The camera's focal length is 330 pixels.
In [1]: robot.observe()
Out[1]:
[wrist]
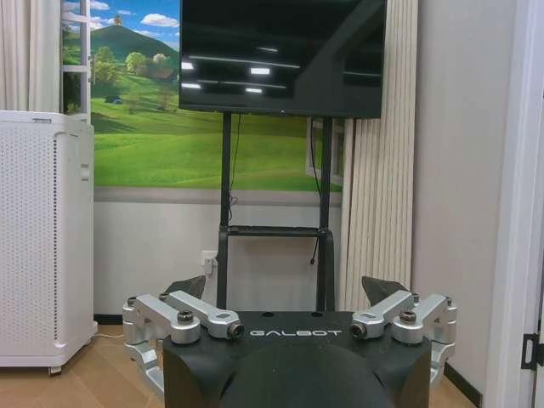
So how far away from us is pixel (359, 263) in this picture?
Around 1.73 meters
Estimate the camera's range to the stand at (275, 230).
Around 1.61 meters
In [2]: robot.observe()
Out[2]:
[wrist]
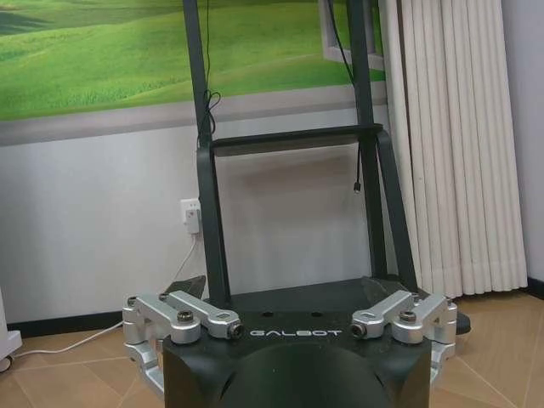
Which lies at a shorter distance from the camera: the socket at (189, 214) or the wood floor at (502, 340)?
The wood floor
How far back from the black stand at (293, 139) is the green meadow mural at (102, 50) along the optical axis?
Around 0.23 meters
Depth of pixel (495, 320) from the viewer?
Around 0.95 meters
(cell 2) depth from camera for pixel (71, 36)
Around 1.12 meters
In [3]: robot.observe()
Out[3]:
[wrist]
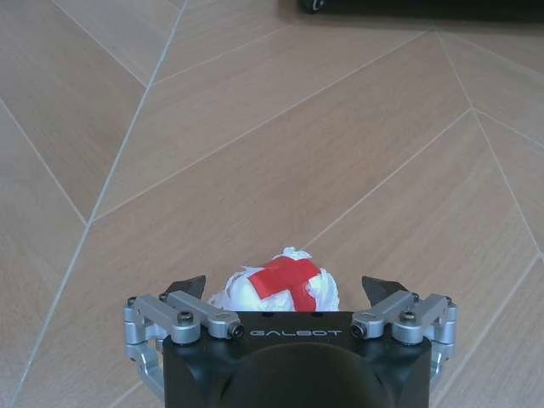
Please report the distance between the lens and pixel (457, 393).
Around 0.22 meters
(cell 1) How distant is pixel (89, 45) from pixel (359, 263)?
Around 1.82 meters
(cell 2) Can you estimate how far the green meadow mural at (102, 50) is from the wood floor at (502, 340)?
Around 1.49 meters
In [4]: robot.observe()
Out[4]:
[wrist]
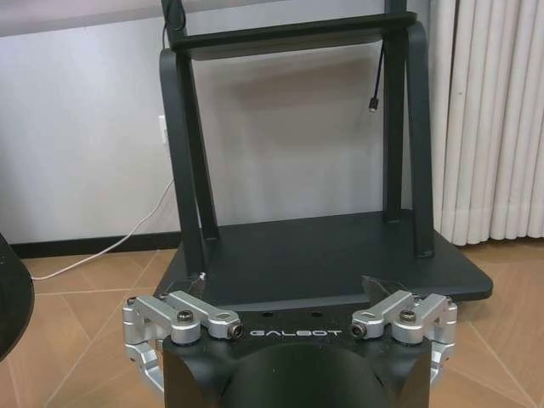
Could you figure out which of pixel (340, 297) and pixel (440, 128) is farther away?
Pixel (440, 128)
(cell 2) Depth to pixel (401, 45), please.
Around 1.05 meters
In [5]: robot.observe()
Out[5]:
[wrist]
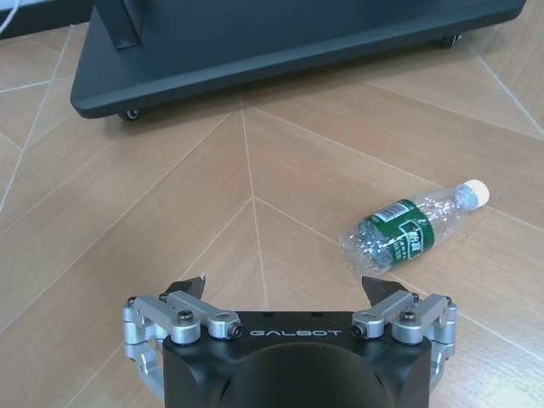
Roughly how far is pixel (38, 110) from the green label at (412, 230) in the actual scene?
Around 0.71 meters
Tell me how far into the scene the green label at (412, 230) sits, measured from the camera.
Around 0.34 meters
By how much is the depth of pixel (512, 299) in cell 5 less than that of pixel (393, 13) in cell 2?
0.69 meters
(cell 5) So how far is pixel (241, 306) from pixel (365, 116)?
Around 0.33 meters
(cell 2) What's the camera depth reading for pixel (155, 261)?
Around 1.19 meters
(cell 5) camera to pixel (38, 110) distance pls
Around 0.64 meters
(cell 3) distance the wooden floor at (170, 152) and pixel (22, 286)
Around 0.17 meters
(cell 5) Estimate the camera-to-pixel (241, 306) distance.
Around 0.37 meters
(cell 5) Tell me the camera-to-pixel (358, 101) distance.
Around 0.53 meters
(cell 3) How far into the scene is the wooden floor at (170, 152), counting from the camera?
Around 0.34 meters
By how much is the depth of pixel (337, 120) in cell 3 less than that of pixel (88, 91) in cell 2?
0.76 meters
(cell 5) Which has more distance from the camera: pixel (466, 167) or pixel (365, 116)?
Pixel (365, 116)
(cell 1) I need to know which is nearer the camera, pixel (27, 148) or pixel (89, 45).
Pixel (27, 148)
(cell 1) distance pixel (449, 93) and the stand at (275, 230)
Around 1.00 meters
